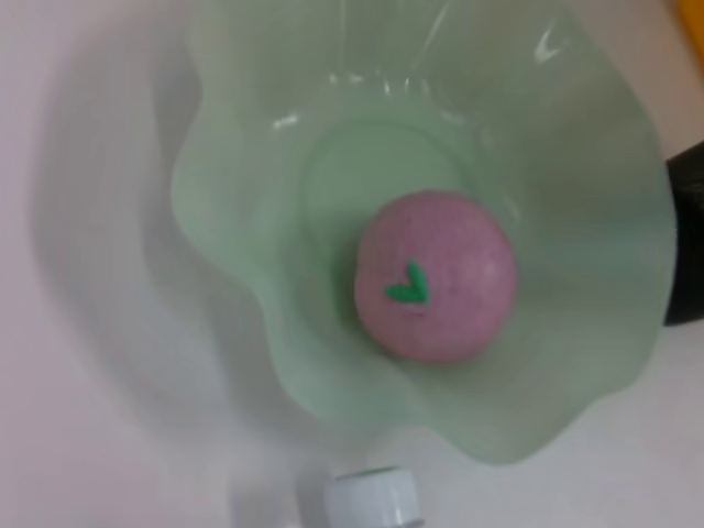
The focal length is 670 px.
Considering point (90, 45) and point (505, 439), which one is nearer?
point (505, 439)

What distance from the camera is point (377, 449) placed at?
0.273 meters

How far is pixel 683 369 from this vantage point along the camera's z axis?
34.4cm

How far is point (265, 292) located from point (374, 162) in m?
0.116

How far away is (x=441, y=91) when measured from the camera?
1.084 feet

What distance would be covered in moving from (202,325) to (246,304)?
2.0 cm

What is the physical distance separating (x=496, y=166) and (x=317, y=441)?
162 mm

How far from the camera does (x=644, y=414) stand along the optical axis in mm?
326

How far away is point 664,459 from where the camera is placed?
0.323 metres

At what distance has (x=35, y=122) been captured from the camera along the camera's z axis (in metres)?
0.263

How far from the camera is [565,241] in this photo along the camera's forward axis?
1.029 feet

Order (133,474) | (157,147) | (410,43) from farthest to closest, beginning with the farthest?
(410,43) → (157,147) → (133,474)

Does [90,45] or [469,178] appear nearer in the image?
[90,45]

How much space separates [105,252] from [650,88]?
0.320 m

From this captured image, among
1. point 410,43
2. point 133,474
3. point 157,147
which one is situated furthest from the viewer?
point 410,43

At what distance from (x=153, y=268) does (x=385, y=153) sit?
0.120 m

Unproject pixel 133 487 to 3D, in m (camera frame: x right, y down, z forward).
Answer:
(-0.074, 0.078, 0.238)

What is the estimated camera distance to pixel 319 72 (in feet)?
0.990

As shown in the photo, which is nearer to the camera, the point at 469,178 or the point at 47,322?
the point at 47,322

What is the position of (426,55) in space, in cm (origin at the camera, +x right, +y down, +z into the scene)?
(3.9, -10.1, 32.0)

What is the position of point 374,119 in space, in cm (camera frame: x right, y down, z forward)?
(1.4, -7.0, 31.7)

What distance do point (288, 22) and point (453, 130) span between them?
101 mm

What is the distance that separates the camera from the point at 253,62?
266 mm
